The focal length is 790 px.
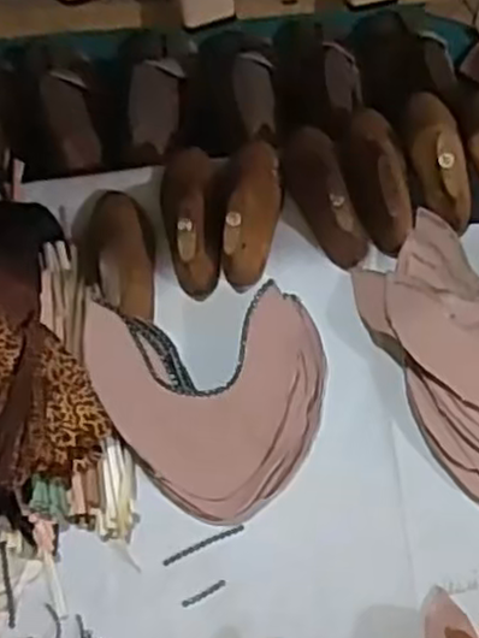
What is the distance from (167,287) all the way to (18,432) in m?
0.193

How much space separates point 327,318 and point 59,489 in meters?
0.268

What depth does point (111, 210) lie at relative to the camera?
76.6 centimetres

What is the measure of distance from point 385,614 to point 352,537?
6.9 cm

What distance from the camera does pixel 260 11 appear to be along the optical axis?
2.371 feet

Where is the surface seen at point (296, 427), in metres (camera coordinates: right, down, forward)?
(0.047, 0.092, 0.659)

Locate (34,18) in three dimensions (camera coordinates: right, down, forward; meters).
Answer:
(-0.160, -0.233, 0.749)

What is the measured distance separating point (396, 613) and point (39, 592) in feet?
0.955

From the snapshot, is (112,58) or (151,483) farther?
(112,58)

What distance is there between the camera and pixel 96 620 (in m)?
0.628

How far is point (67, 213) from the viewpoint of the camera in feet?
2.515

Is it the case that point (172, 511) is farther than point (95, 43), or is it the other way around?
point (95, 43)

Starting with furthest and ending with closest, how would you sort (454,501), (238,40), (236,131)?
1. (238,40)
2. (236,131)
3. (454,501)

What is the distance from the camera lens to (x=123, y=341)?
661 millimetres

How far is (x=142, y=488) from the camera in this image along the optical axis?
0.660 metres

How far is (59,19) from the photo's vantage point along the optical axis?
0.746 m

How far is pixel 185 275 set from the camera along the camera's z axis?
0.707m

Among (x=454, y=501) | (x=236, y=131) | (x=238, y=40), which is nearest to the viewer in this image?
(x=454, y=501)

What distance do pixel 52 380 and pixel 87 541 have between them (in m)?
0.132

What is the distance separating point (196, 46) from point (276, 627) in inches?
27.16

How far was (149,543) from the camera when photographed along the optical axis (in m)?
0.647

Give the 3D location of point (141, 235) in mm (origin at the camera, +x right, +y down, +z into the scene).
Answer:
(-83, -68, 758)
